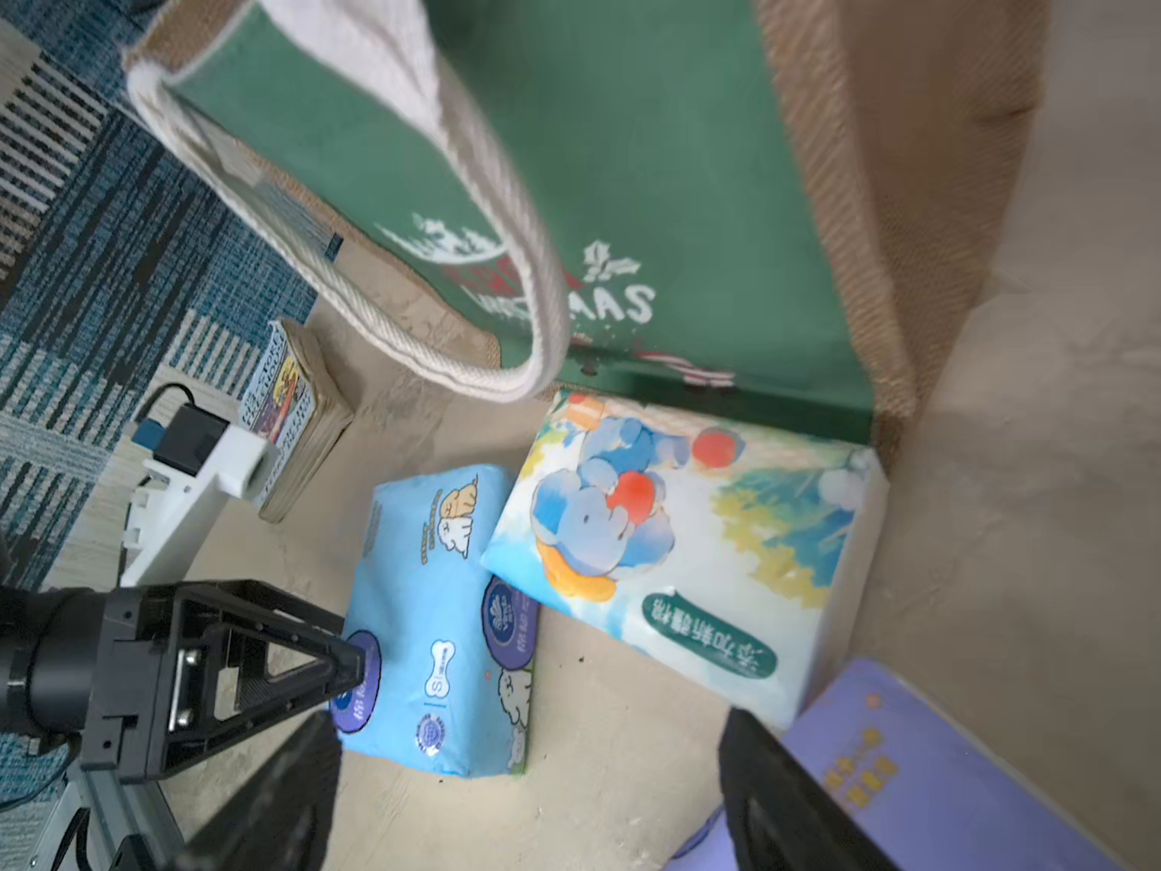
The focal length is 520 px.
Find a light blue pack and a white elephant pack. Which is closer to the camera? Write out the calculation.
Light blue pack: pixel (444, 627), depth ≈ 24.5 cm
White elephant pack: pixel (687, 528), depth ≈ 18.6 cm
Depths: 18.6 < 24.5
Closer: white elephant pack
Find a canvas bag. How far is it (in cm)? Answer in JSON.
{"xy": [713, 185], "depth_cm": 12.6}
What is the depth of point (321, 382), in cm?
49.5
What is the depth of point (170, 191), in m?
0.598
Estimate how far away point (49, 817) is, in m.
0.578
